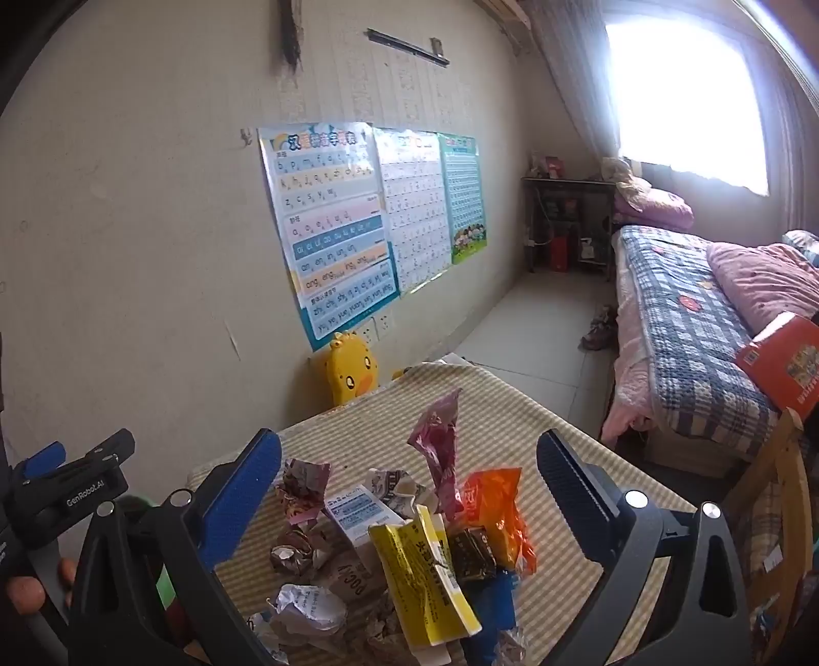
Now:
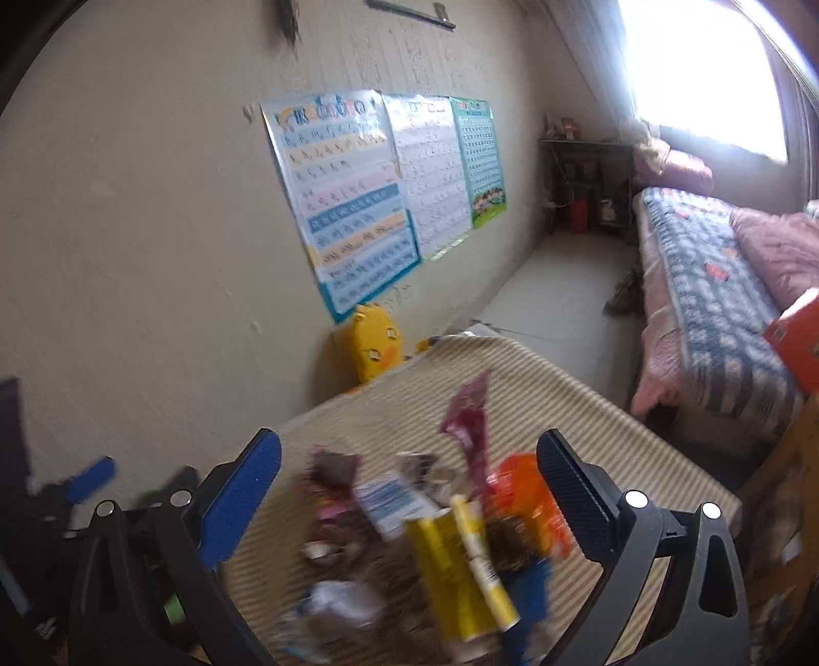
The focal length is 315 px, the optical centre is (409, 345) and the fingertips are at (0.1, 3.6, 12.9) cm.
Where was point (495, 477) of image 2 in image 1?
[461, 493]
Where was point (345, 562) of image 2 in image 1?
[310, 568]
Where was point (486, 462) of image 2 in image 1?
[452, 479]
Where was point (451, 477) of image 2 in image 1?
[418, 492]
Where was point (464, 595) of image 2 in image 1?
[428, 600]
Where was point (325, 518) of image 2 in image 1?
[294, 524]
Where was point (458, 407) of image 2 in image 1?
[428, 423]
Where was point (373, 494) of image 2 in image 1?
[343, 505]
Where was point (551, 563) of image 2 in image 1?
[518, 574]
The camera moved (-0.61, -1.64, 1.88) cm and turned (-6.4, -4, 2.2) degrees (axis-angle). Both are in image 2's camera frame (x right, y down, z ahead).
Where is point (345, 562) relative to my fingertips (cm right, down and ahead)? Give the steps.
Match in image 1: (310, 568)
Lens distortion: too large to triangulate
Estimated depth ≈ 24.1 cm
Right of the camera ≈ -6.1 cm
Down from the camera ≈ 20.5 cm
From the fingertips = (right, down, depth) - fingertips = (-6.1, 20.5, 24.1) - (0.1, 3.6, 12.9) = (-6.2, 16.9, 11.2) cm
Between the fingers? no
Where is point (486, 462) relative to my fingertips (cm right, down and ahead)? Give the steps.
Match in image 1: (452, 479)
Lens distortion: small
Corrected for the turn = (452, 479) rotated by (6.4, 4, -2.2) degrees = (477, 438)
Parallax in y = 438 - 462 = -24 px
Pixels from centre = 438 - 345 = 93 px
Depth = (focal length · move down - pixels from centre · move ahead) / parallax = (315 · (-1.64) - 93 · 1.88) / (-24) = (-516.6 - 174.84) / (-24) = -691.44 / (-24) = 28.8 cm
Right of the camera ≈ 7.5 cm
Down from the camera ≈ 11.6 cm
From the fingertips = (right, down, depth) - fingertips = (7.5, 11.6, 28.8) - (0.1, 3.6, 12.9) = (7.4, 8.0, 15.9) cm
Between the fingers? no
